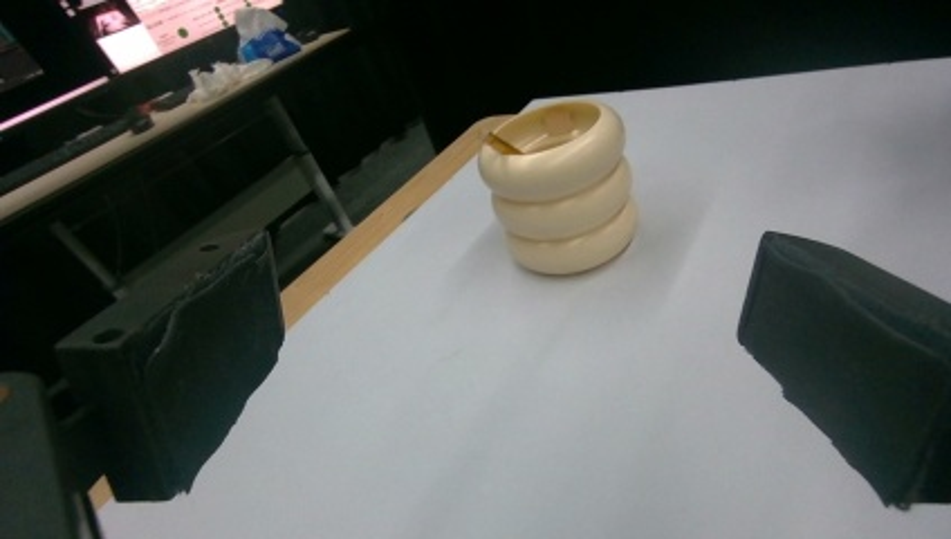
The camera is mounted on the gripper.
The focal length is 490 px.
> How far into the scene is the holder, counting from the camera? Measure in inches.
12.2 in
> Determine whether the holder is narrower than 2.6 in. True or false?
False
